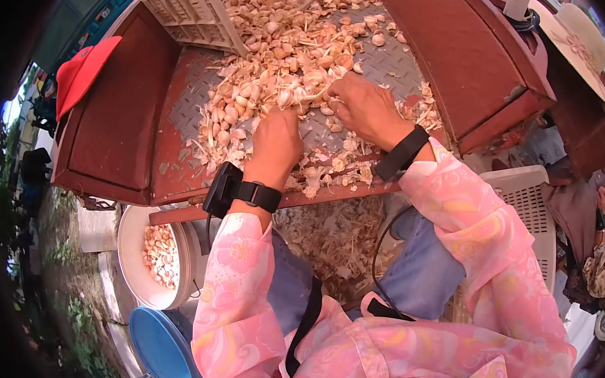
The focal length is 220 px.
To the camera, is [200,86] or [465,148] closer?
[465,148]

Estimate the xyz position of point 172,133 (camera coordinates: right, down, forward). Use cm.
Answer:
(-29.4, -12.5, 40.5)

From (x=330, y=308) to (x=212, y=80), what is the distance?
0.572 m

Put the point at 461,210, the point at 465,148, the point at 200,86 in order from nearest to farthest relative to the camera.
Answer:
the point at 461,210 → the point at 465,148 → the point at 200,86

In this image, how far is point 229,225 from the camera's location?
0.227 metres

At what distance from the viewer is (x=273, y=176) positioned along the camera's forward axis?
246mm

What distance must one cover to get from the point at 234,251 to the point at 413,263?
278mm

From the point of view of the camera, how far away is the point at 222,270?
207mm

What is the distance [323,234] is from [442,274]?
0.443m

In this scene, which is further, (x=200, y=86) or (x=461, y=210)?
(x=200, y=86)

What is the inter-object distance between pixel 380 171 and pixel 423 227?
5.57 inches

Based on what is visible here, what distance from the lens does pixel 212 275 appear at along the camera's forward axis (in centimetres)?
20.7

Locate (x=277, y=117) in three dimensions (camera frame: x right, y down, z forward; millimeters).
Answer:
(-35, -95, 273)

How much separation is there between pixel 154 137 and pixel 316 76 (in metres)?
0.380

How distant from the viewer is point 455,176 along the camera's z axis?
0.668ft

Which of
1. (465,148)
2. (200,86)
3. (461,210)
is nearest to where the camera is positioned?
(461,210)

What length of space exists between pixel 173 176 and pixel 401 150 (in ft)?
1.348

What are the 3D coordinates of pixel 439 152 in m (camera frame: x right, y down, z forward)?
(0.160, -0.044, 0.211)

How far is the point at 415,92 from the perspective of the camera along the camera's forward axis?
351 mm

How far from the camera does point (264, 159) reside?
0.827 ft

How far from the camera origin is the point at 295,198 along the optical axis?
34.9 cm

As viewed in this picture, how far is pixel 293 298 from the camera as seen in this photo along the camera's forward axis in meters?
0.374
